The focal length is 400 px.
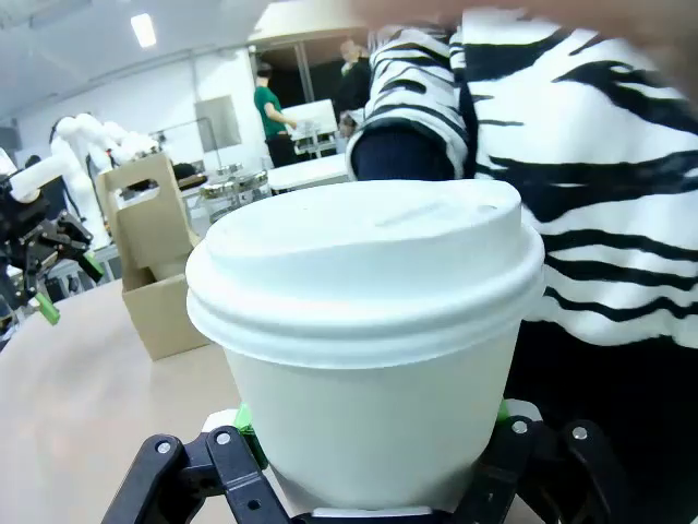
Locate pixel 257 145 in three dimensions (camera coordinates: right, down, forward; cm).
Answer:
(-143.3, -197.7, 596.3)

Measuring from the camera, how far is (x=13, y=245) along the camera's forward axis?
0.337m

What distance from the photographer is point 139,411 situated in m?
0.339

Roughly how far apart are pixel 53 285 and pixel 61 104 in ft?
15.618

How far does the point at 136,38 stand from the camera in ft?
11.925

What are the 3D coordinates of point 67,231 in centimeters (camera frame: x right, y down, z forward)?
(-35.9, -5.0, 41.6)

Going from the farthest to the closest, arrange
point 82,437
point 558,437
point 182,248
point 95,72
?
1. point 95,72
2. point 182,248
3. point 82,437
4. point 558,437

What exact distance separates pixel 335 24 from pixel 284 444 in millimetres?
6718

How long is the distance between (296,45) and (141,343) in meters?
6.398

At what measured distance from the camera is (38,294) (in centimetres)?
34.6

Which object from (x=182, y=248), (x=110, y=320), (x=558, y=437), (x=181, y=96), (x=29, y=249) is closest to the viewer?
(x=558, y=437)

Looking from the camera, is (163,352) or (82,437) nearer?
(82,437)

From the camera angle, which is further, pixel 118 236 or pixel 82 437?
pixel 118 236

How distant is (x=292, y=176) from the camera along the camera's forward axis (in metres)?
1.668

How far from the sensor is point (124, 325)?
0.534 meters

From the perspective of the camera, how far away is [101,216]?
186.3 centimetres

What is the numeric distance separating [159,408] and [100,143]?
2.328 meters

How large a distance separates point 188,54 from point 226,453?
21.634ft

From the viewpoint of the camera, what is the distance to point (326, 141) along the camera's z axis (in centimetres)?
518.0

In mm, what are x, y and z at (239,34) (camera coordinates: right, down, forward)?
(-1569, -3393, 4860)

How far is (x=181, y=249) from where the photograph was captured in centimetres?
48.8

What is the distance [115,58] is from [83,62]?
0.509 meters

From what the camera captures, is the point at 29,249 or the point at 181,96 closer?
the point at 29,249
